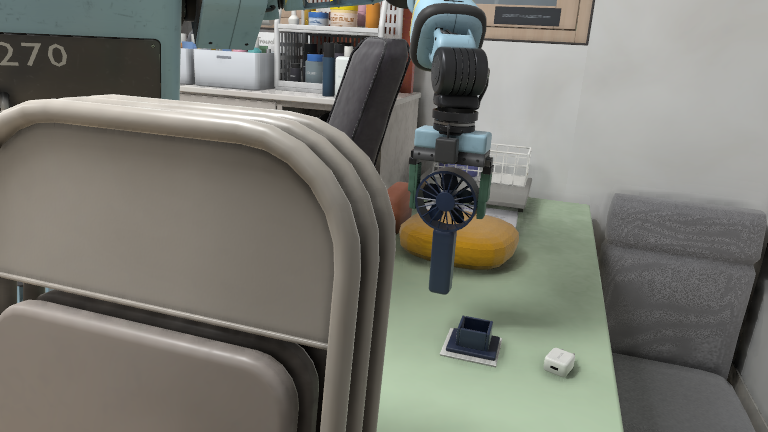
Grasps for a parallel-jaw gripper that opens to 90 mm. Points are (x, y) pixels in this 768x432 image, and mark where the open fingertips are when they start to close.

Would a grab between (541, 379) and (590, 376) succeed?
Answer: No

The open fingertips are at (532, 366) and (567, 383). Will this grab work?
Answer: No

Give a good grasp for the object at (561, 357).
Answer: [[541, 360], [577, 373]]

